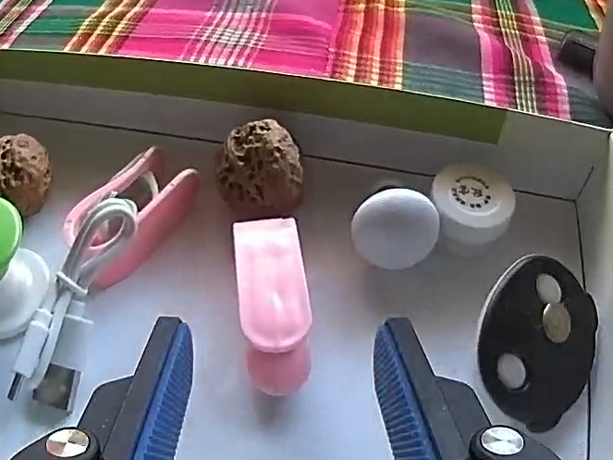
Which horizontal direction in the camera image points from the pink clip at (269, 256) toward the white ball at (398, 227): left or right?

Right.

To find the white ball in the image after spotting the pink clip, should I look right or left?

Right.

